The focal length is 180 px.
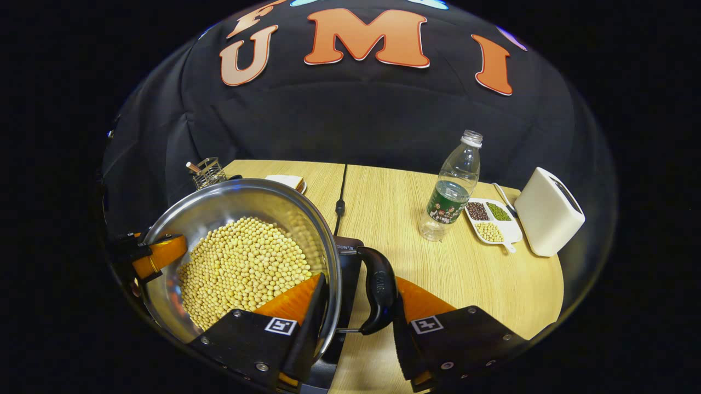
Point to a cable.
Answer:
(340, 191)

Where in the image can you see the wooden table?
(493,285)

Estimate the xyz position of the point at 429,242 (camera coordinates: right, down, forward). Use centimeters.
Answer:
(17.1, 6.5, 34.0)

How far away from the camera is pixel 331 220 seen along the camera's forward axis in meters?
0.39

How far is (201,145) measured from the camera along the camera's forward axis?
0.57m

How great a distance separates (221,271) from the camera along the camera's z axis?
169 mm

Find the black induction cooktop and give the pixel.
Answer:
(347, 258)

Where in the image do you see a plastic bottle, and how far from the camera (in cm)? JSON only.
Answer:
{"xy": [452, 189], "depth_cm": 23.7}

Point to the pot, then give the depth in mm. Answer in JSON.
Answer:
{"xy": [230, 200], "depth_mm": 212}

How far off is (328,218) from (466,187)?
282mm

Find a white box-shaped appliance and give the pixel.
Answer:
(547, 213)

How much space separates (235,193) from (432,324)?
25.4cm

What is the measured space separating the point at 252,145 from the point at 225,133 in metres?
0.15

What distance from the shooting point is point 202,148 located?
0.58 meters

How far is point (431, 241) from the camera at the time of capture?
336 mm

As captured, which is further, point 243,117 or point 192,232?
point 243,117

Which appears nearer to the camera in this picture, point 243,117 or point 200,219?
point 200,219

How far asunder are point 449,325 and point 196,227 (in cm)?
30.4

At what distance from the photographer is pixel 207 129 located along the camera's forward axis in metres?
0.54

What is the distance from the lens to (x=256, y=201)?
21.4cm

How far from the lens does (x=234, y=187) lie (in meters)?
0.20

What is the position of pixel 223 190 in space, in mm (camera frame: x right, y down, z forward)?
(-167, -36, 201)
